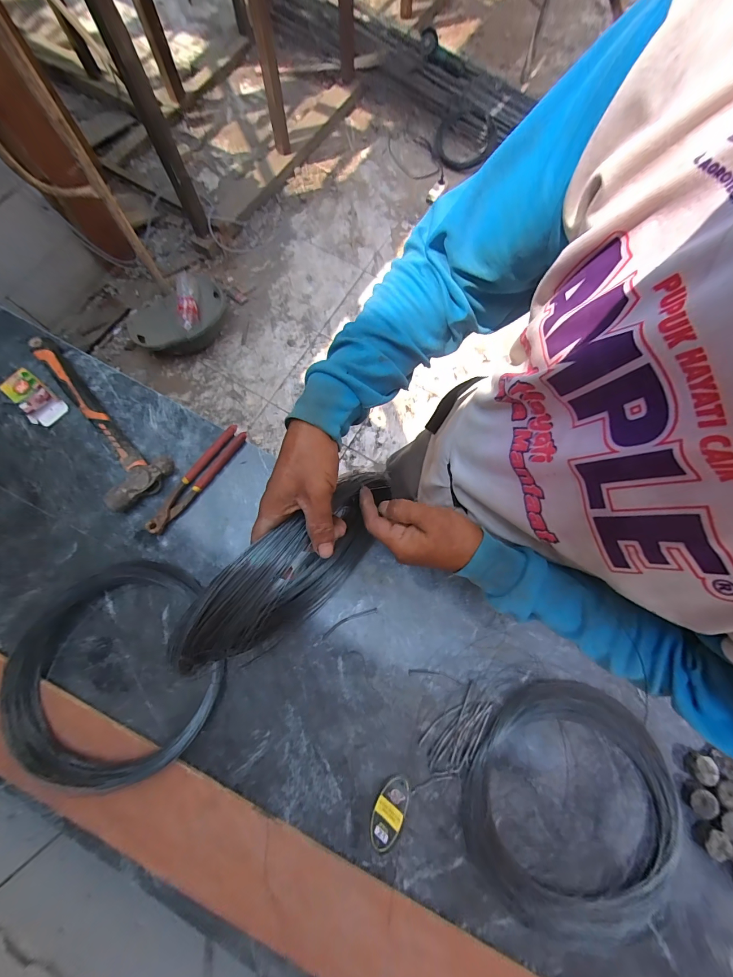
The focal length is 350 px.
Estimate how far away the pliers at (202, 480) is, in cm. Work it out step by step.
Opposite edges: (240, 431), (149, 533)
Real size parallel to the image plane: about 23.2 cm
Size in pixels = sqrt((240 - 149)^2 + (533 - 431)^2) = 137 px
Distance = focal length * real size / size in pixels = 350 * 23.2 / 137 = 59.3 cm
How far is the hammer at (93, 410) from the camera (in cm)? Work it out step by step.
Opposite edges: (28, 342), (165, 479)
Real size parallel to the image plane: about 33.4 cm
Size in pixels = sqrt((165 - 28)^2 + (479 - 342)^2) = 194 px
Distance = focal length * real size / size in pixels = 350 * 33.4 / 194 = 60.3 cm
